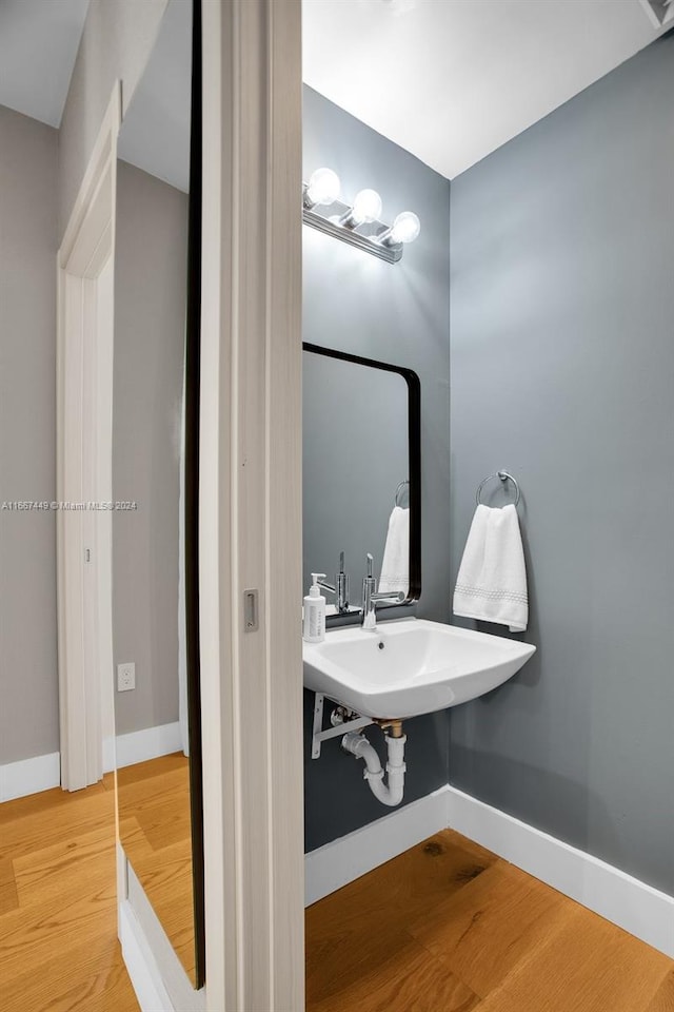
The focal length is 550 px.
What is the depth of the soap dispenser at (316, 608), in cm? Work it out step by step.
Endpoints: (314, 573), (314, 643)
True size ≈ 19.3 cm
Apparent size = 643 - 573 = 70 px
Distance = focal length * true size / apparent size = 550 * 19.3 / 70 = 151.6 cm
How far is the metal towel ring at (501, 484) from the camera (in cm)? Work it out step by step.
Endpoints: (476, 492), (521, 492)
True size ≈ 14.9 cm
Apparent size = 521 - 476 = 45 px
Distance = focal length * true size / apparent size = 550 * 14.9 / 45 = 182.1 cm
